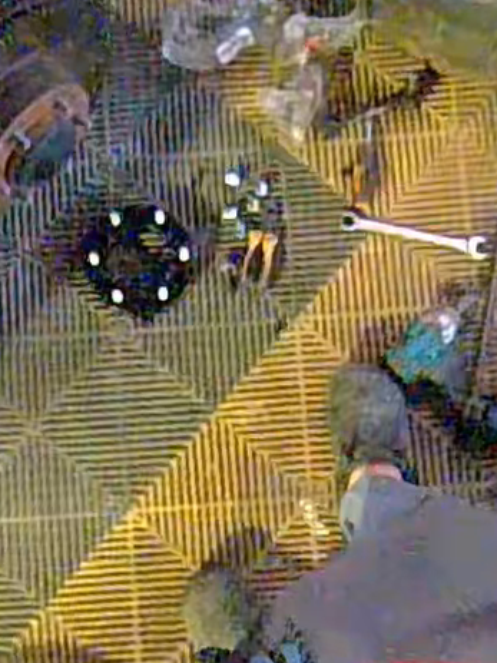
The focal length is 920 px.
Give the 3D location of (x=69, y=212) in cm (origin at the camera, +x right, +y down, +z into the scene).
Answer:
(-28.3, -18.7, 145.6)

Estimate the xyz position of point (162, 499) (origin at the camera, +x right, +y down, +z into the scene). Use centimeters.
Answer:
(-13.2, 25.8, 140.7)

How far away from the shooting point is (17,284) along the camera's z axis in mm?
1433

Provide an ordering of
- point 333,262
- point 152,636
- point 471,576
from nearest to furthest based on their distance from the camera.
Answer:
point 471,576
point 152,636
point 333,262

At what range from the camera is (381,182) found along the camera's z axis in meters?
1.530

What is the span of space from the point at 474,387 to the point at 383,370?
0.444ft

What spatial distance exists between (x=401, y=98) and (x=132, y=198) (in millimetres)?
462

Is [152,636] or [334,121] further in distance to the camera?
[334,121]

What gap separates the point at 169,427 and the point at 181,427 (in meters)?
0.018

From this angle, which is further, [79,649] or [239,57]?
[239,57]

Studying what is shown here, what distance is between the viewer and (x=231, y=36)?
1.559 meters

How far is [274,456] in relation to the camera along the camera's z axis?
143.0cm

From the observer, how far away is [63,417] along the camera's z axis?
1.421 metres

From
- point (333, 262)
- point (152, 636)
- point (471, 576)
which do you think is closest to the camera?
point (471, 576)

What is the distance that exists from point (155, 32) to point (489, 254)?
2.164ft

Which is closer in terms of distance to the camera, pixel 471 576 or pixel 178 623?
pixel 471 576

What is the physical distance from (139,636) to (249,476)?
11.57 inches

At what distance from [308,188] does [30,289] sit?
0.476 m

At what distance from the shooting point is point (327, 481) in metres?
1.420

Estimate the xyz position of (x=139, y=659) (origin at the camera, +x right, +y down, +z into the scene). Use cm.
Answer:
(-16.1, 48.8, 134.2)

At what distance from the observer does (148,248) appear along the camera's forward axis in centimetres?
145.8

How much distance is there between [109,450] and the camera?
4.645 ft

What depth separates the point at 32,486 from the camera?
140.3 cm
